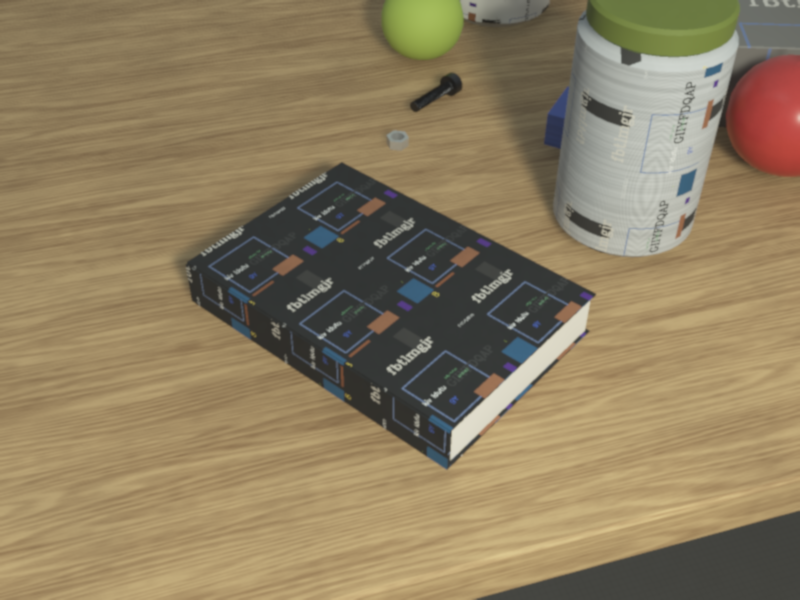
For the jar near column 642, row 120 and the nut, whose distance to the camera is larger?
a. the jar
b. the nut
b.
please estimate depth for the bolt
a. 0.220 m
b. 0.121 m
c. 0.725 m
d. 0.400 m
c.
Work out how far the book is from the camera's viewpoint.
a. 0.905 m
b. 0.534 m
b.
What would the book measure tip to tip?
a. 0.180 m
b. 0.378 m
a.
